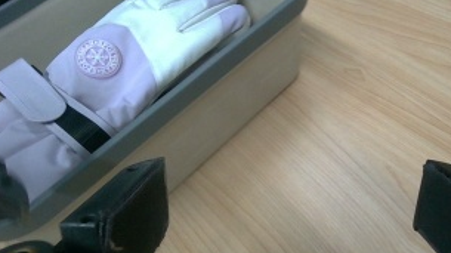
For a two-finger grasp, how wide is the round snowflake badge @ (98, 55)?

It measures about 29 millimetres.

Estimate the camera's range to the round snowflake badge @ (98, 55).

Roughly 226 millimetres.

